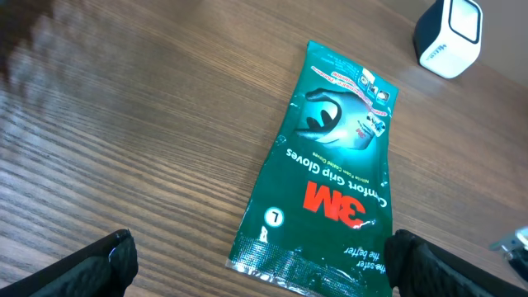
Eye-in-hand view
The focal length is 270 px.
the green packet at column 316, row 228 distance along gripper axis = 10.0 centimeters.
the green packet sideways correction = Right: 4.3 centimeters.
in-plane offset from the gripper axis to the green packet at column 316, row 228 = Right: 4.3 centimeters and down: 8.5 centimeters.
